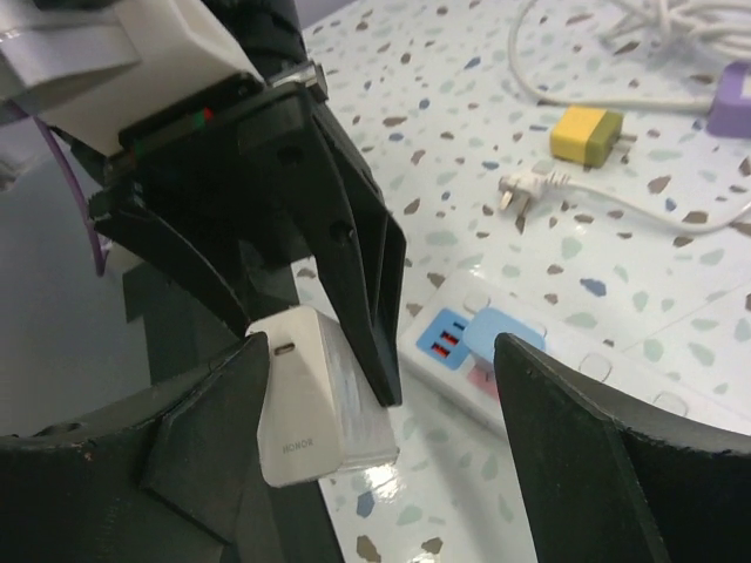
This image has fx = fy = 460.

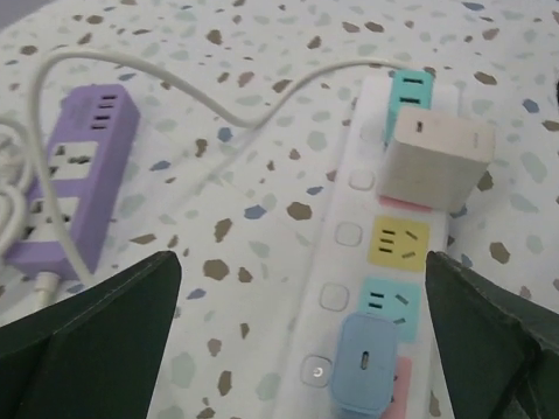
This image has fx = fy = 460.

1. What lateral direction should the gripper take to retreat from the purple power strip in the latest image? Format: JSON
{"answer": "right"}
